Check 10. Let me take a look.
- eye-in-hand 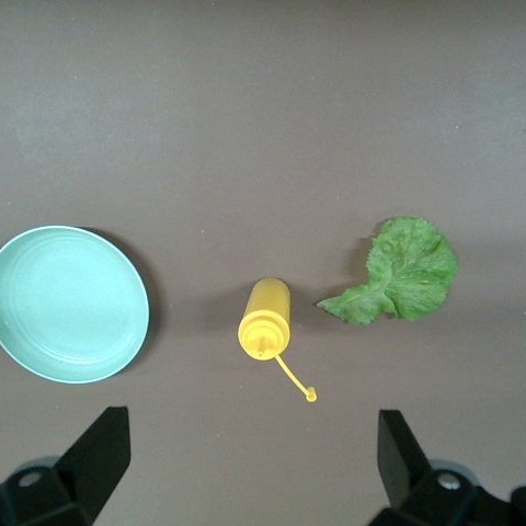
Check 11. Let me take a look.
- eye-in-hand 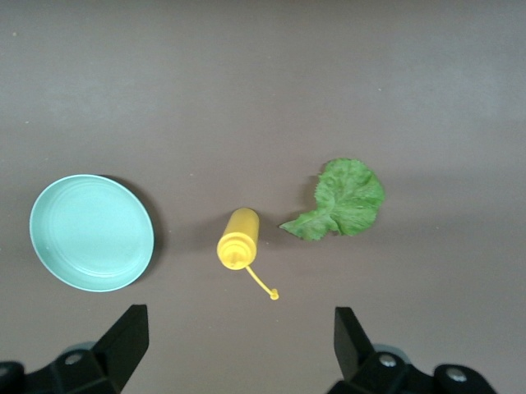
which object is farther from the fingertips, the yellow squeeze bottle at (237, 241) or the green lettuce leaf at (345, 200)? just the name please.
the green lettuce leaf
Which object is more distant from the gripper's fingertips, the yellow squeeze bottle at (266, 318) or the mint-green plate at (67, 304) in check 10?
the mint-green plate
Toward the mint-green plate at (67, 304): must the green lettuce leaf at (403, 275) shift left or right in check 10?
left
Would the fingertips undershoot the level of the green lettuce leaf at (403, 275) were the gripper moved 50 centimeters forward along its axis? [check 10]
no
